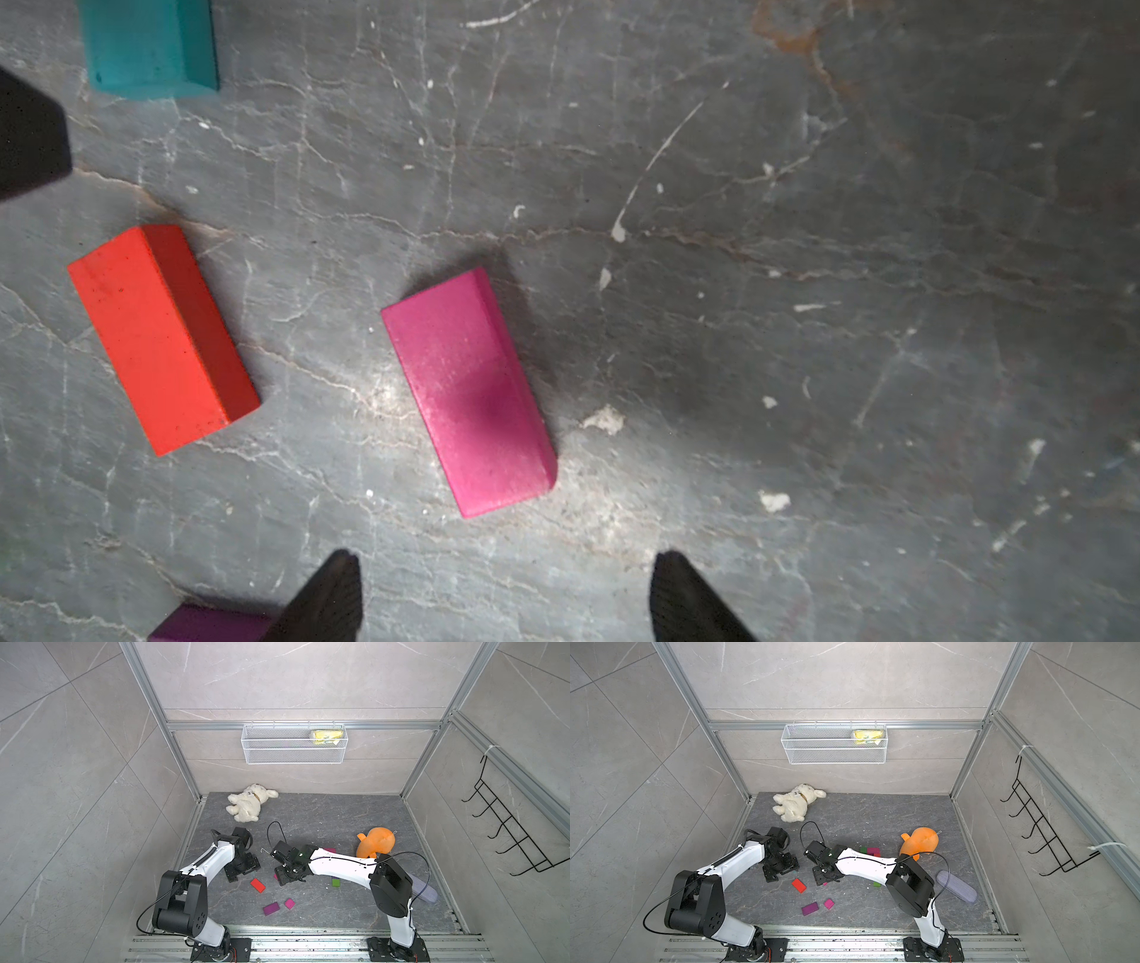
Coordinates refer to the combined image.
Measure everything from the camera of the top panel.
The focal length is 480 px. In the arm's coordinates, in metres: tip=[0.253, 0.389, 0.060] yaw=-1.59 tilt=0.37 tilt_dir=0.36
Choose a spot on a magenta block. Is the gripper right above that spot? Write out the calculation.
Magenta block: pixel (468, 389)
Going straight down, the gripper lands at: (537, 484)
Error right in the picture ≈ -0.018 m
Error up in the picture ≈ 0.024 m
Picture right, in the arm's axes = (cos(yaw), sin(yaw)) = (cos(-1.59), sin(-1.59)) = (-0.019, -1.000)
Picture up, in the arm's axes = (-sin(yaw), cos(yaw)) = (1.000, -0.019)
Move = error right × picture right + error up × picture up = -0.018 × (-0.019, -1.000) + 0.024 × (1.000, -0.019) = (0.024, 0.018) m
New position = tip + move = (0.253, 0.389) + (0.024, 0.018) = (0.277, 0.407) m
Distance to move = √(0.024² + 0.018²) = 0.030 m
Lined up (within 0.02 m)? 0.030 ≥ 0.02, so no
